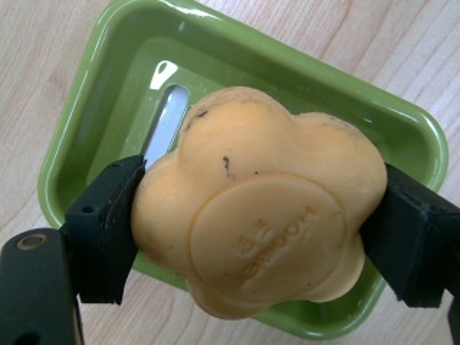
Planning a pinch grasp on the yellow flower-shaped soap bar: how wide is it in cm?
6.0
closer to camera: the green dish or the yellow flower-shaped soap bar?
yellow flower-shaped soap bar
